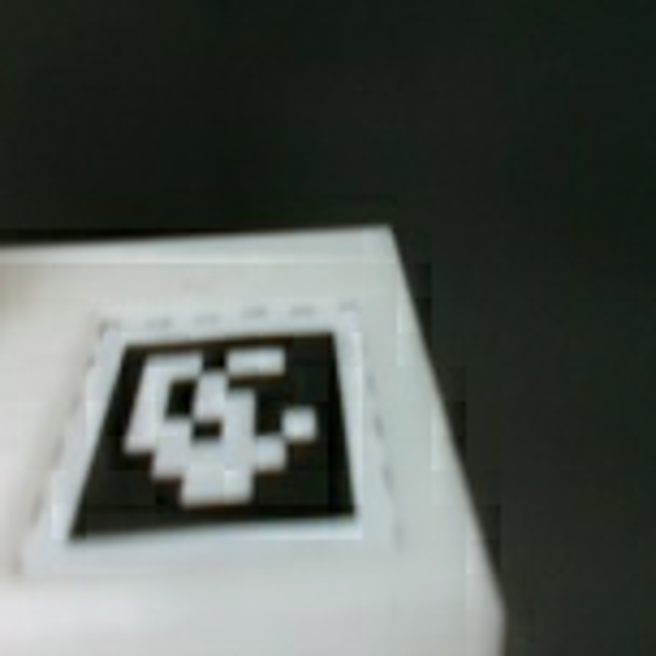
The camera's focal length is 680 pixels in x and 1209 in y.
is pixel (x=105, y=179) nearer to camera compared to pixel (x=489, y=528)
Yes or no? yes
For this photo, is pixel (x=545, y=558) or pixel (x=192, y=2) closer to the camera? pixel (x=192, y=2)
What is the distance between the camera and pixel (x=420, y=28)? 13 cm
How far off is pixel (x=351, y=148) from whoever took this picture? 13 cm
